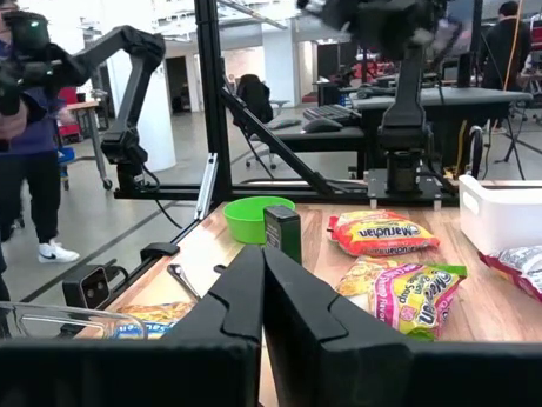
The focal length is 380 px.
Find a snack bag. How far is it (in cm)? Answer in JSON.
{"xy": [374, 232], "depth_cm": 52.8}
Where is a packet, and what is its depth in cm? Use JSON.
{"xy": [403, 293], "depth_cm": 36.5}
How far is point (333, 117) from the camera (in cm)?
131.5
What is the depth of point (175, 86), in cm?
450.3
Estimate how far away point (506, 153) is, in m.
3.987
